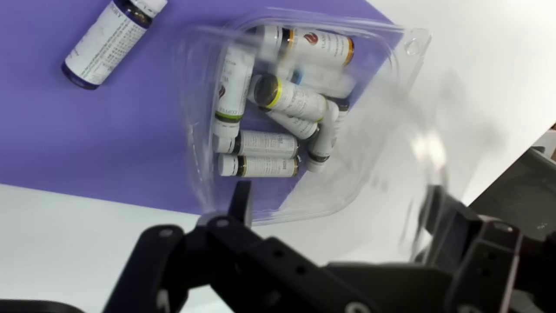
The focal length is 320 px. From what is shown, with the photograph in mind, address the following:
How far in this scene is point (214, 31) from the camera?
0.757ft

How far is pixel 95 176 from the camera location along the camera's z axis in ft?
0.902

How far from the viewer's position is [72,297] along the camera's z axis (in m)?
0.361

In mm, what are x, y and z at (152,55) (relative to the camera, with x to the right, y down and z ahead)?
(-91, -74, 228)

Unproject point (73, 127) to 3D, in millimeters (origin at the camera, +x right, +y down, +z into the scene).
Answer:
(-157, -24, 243)

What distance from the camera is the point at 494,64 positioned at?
1.160 ft

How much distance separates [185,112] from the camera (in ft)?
0.867

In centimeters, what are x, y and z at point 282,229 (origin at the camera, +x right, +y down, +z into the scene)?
(0.3, 9.2, 41.0)

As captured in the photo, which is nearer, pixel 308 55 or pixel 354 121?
pixel 308 55

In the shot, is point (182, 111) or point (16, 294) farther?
point (16, 294)

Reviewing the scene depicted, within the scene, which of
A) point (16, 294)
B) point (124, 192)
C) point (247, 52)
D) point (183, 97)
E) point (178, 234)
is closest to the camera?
point (178, 234)

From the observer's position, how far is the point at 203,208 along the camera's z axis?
33.9 cm

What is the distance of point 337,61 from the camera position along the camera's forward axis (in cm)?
25.5

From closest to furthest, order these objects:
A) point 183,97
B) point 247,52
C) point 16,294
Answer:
point 247,52 < point 183,97 < point 16,294

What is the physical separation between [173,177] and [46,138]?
0.103m

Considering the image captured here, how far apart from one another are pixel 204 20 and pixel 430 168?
0.354 metres

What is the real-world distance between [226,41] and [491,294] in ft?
0.686

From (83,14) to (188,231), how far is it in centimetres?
23.0

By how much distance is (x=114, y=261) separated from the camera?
13.64 inches

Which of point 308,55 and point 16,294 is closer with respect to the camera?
point 308,55

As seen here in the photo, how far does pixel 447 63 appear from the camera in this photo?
33.0 cm

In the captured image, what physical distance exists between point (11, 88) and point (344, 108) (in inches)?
9.78

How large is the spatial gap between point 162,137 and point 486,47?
338 mm
